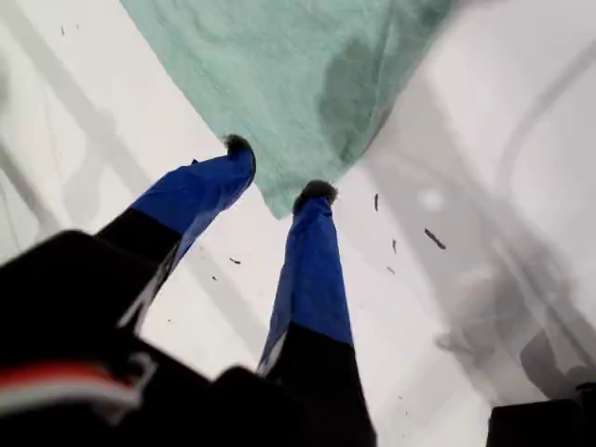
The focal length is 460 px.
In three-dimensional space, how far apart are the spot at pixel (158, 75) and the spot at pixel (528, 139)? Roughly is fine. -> Approximately 25cm
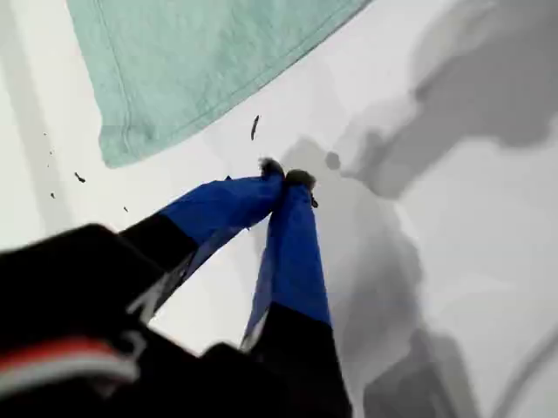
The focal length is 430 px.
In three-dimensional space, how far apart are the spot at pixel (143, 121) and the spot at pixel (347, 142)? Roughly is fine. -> Approximately 12cm
